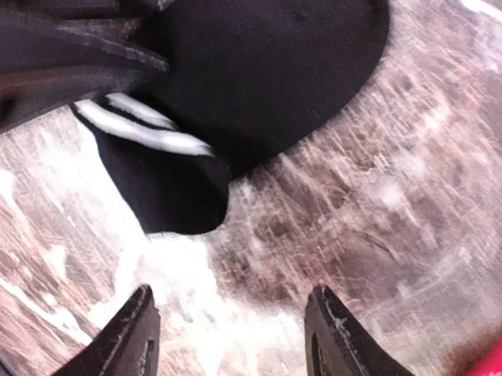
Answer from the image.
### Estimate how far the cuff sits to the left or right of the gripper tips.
left: 0.9 in

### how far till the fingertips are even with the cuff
about 1.6 in

